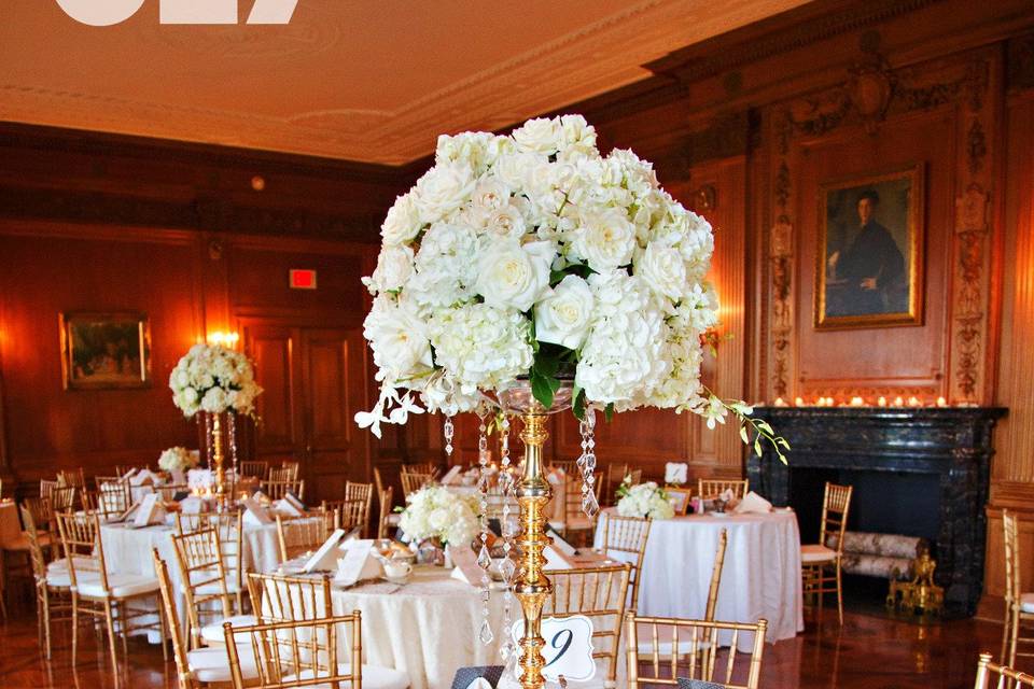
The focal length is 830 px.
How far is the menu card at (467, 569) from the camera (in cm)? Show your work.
Endpoints: (462, 546), (475, 587)
True size ≈ 20.2 cm
Size in the image = √((475 − 462)² + (587 − 546)²) = 43 px
Depth = focal length × true size ÷ size in the image = 830 × 20.2 ÷ 43 = 389.9 cm
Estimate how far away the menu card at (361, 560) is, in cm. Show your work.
Endpoints: (334, 575), (383, 575)
True size ≈ 23.2 cm
Size in the image = 383 − 334 = 49 px
Depth = focal length × true size ÷ size in the image = 830 × 23.2 ÷ 49 = 393.0 cm
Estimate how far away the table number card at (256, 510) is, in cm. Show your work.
Endpoints: (244, 498), (272, 523)
True size ≈ 28.0 cm
Size in the image = √((272 − 244)² + (523 − 498)²) = 38 px
Depth = focal length × true size ÷ size in the image = 830 × 28.0 ÷ 38 = 611.6 cm
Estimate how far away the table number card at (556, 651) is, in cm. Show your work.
Endpoints: (515, 647), (593, 647)
True size ≈ 17.9 cm
Size in the image = 593 − 515 = 78 px
Depth = focal length × true size ÷ size in the image = 830 × 17.9 ÷ 78 = 190.5 cm
